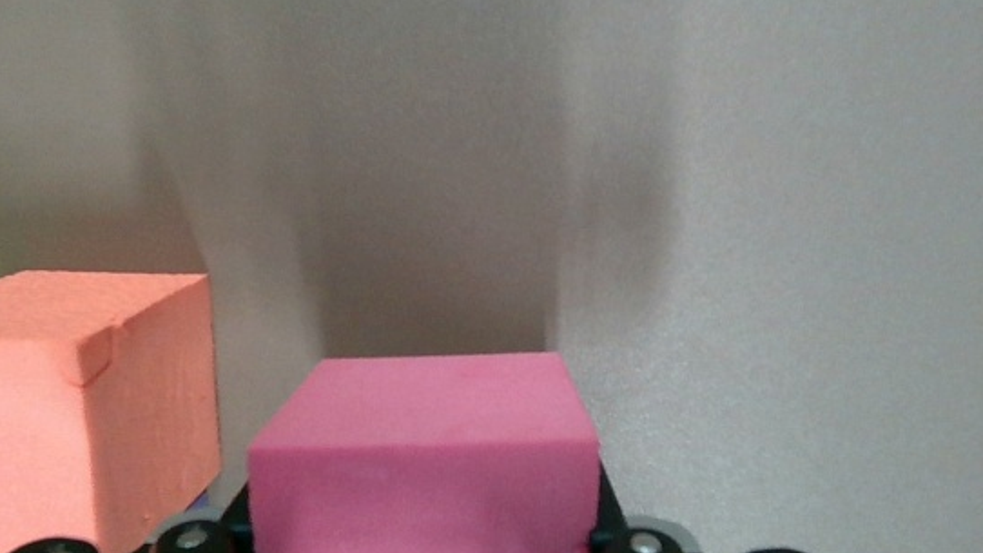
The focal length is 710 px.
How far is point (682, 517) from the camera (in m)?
0.20
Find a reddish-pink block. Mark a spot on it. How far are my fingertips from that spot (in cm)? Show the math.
Where the fingertips would meet: at (436, 498), depth ≈ 16.4 cm
Reddish-pink block: at (421, 488), depth ≈ 11.5 cm
Forward = object depth - fingertip depth = 11.5 - 16.4 = -4.9 cm
Right of the fingertips ≈ 0.1 cm
Down from the fingertips ≈ -2.0 cm
Straight-line distance = sqrt(forward^2 + right^2 + down^2) = sqrt((-4.9)^2 + 0.1^2 + (-2.0)^2) = 5.3 cm
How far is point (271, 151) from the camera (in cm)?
19.6
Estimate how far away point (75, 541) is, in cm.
11.2
